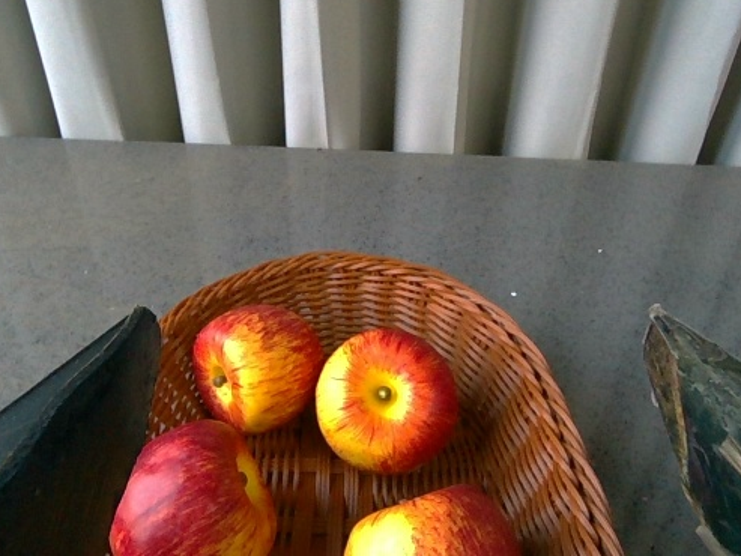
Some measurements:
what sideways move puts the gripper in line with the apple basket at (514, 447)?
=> 3.1 inches right.
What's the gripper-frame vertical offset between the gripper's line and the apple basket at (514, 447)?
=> 7.5 inches down.
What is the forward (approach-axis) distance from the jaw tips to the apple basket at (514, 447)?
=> 4.9 inches.
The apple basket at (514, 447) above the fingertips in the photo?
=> No.
